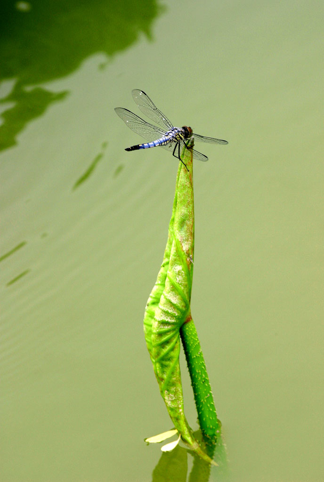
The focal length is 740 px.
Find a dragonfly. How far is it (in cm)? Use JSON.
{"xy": [162, 131], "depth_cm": 42.1}
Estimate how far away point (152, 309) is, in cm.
33.7
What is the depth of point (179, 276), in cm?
32.8
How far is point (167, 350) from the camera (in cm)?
33.4
